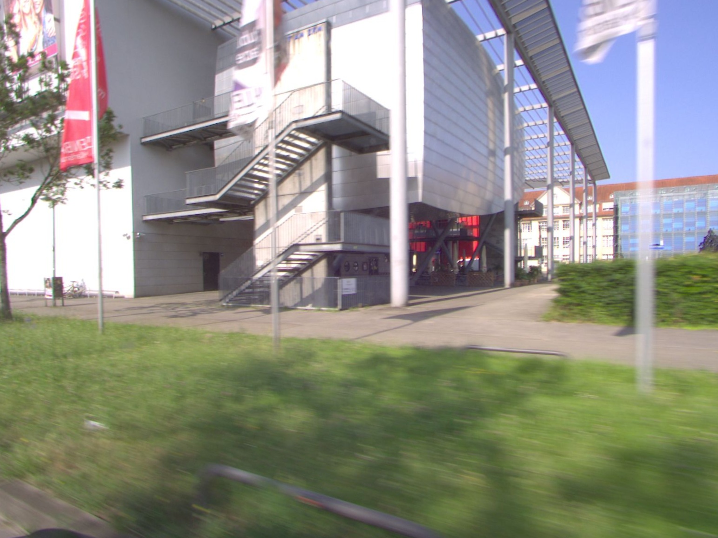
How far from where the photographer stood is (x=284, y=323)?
40.5 ft

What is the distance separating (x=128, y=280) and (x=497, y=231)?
34.2 m

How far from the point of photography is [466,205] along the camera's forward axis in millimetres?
24615

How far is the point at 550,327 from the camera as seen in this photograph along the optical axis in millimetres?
10521

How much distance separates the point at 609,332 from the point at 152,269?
22.9 meters

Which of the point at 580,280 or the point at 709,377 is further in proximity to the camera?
the point at 580,280

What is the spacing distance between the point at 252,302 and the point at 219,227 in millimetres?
11893

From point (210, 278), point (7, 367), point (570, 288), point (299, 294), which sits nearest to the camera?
point (7, 367)

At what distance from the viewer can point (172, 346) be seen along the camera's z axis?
27.3 ft

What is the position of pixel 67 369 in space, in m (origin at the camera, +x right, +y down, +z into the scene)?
(-4.06, 1.35, 6.29)

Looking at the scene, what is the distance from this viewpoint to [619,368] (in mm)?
5844

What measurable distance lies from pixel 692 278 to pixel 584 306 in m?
2.18

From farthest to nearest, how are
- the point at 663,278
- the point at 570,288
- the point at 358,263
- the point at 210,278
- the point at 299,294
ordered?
the point at 358,263, the point at 210,278, the point at 299,294, the point at 570,288, the point at 663,278

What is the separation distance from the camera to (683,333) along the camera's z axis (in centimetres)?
925

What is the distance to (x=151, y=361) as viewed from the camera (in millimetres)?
6282

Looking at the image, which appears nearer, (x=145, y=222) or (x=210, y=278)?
(x=145, y=222)

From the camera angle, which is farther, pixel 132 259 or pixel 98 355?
pixel 132 259

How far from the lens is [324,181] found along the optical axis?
17.8 metres

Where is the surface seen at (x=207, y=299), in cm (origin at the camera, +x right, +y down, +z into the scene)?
(-714, 138, 2139)

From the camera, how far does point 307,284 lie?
59.7 feet

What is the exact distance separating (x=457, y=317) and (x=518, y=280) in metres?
20.4

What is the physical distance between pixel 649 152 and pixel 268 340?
6467mm

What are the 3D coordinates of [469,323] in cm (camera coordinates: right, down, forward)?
(278, 132, 1148)
